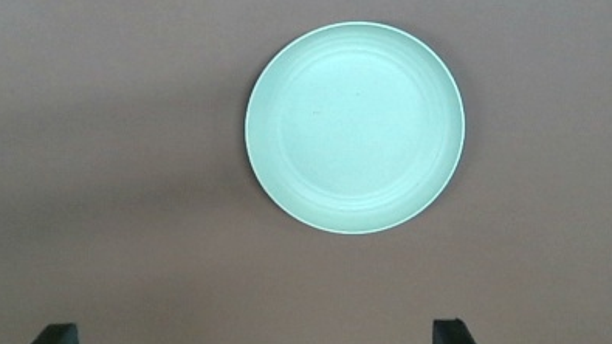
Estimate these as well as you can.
check: width of the green plate seen at (x=357, y=127) < 600 mm?
A) Yes
B) No
A

